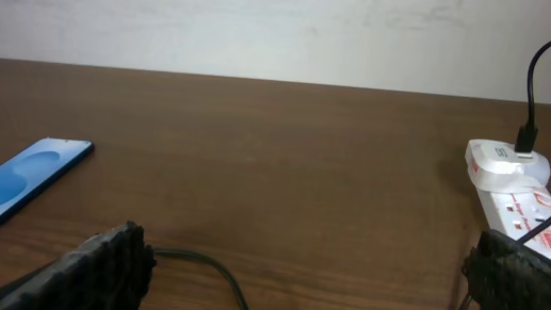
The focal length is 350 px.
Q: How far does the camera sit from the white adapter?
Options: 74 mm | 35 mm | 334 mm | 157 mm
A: 334 mm
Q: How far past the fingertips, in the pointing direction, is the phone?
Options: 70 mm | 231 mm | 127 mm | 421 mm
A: 231 mm
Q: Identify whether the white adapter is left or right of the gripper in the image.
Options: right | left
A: right
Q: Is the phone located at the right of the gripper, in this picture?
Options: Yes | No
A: No
